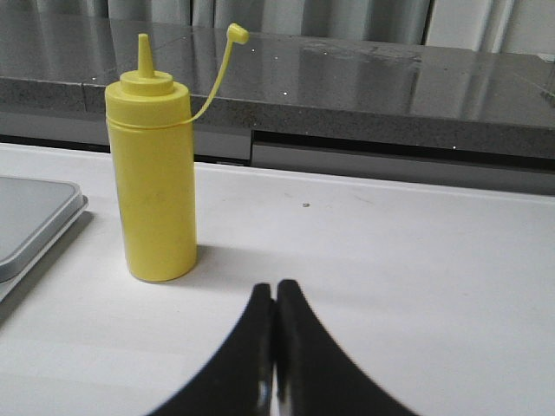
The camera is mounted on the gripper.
The depth of the surface at 545,307 is 0.376 m.
Behind the surface at 495,316, at a greater camera distance, sits the surface at 85,141, by 0.253 m.
Subtracting the depth of the surface at 94,385 from that of the surface at 106,243 gives 0.137 m.
Relative to the camera, the surface at 102,146 sits at a depth of 0.617 m.
The camera sees the surface at 230,197 at a depth of 0.518 m.
Taking depth into account, the surface at 230,197 and the surface at 85,141 are 0.250 m apart.
